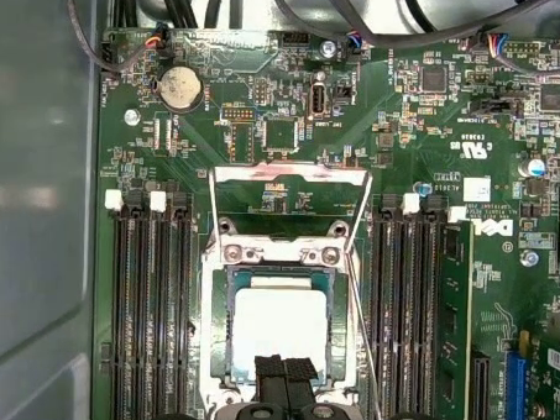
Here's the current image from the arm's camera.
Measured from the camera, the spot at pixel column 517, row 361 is 23.8 centimeters away.
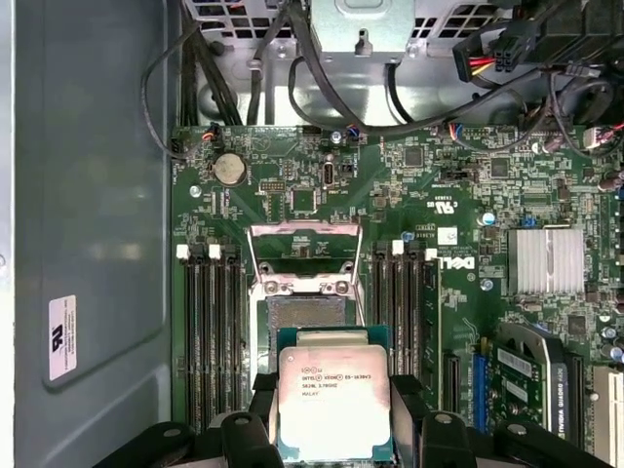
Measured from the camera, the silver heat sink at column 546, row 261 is 24.7 centimeters away.
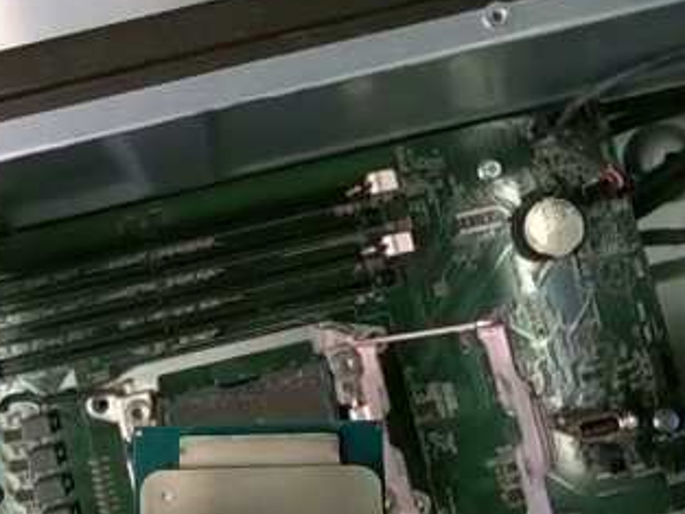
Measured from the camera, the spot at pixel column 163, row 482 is 14.9 centimeters away.
